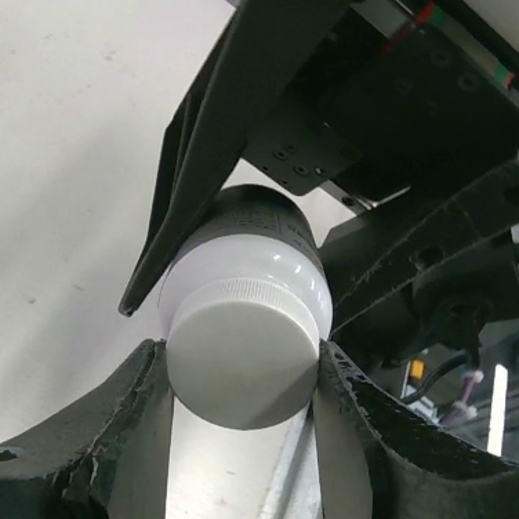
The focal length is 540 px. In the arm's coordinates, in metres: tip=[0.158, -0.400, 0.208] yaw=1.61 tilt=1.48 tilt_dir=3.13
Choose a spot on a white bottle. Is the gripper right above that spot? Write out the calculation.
White bottle: at (243, 296)
Spot straight below the gripper: (246, 352)
Gap right in the picture ~ -0.013 m
Gap up in the picture ~ 0.003 m
Picture right, in the arm's axes = (cos(yaw), sin(yaw)) = (cos(1.61), sin(1.61)) = (-0.039, 0.999)
Picture up, in the arm's axes = (-sin(yaw), cos(yaw)) = (-0.999, -0.039)
Move = gap right * picture right + gap up * picture up = -0.013 * (-0.039, 0.999) + 0.003 * (-0.999, -0.039) = (-0.002, -0.013) m
Goal = tip + move = (0.158, -0.400) + (-0.002, -0.013) = (0.156, -0.413) m
Length of the move = sqrt((-0.002)**2 + (-0.013)**2) = 0.013 m
Lined up (within 0.02 m)? 0.013 < 0.02, so yes
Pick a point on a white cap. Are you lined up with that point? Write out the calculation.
White cap: at (243, 336)
Spot straight below the gripper: (246, 352)
Gap right in the picture ~ -0.010 m
Gap up in the picture ~ -0.006 m, ignoring height (the point only appears above the landing spot because of the viewpoint)
Picture right, in the arm's axes = (cos(yaw), sin(yaw)) = (cos(1.61), sin(1.61)) = (-0.039, 0.999)
Picture up, in the arm's axes = (-sin(yaw), cos(yaw)) = (-0.999, -0.039)
Move = gap right * picture right + gap up * picture up = -0.010 * (-0.039, 0.999) + (-0.006) * (-0.999, -0.039) = (0.006, -0.010) m
Goal = tip + move = (0.158, -0.400) + (0.006, -0.010) = (0.164, -0.410) m
Length of the move = sqrt(0.006**2 + (-0.010)**2) = 0.012 m
Lined up (within 0.02 m)? 0.012 < 0.02, so yes
